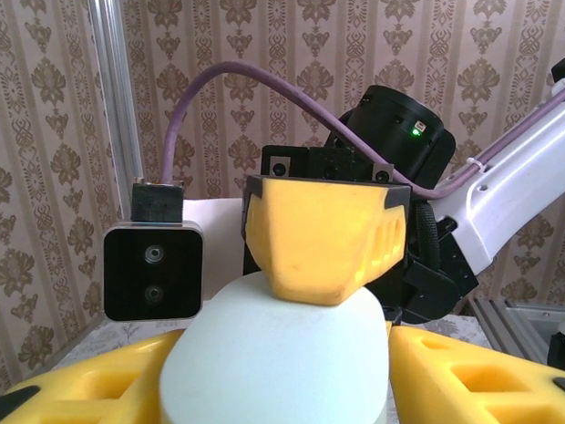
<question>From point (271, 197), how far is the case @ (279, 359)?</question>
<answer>The distance separating point (271, 197) and the case @ (279, 359) is roughly 4.3 centimeters.</answer>
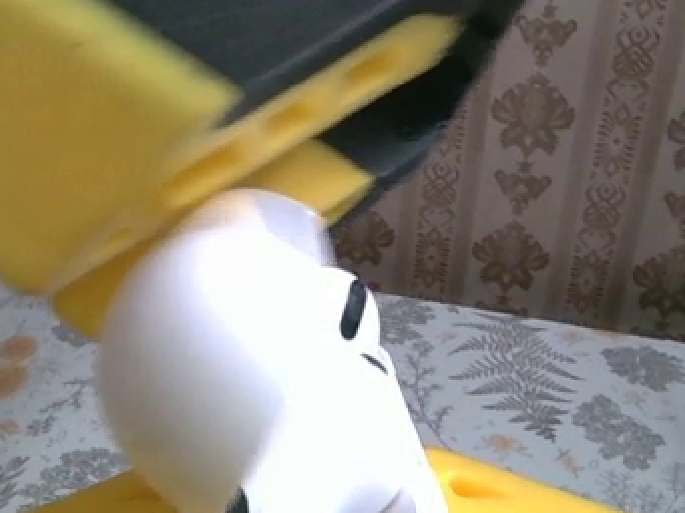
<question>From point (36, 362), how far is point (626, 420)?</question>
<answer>The distance separating point (36, 362) and point (626, 420) is roughly 42.8 centimeters.</answer>
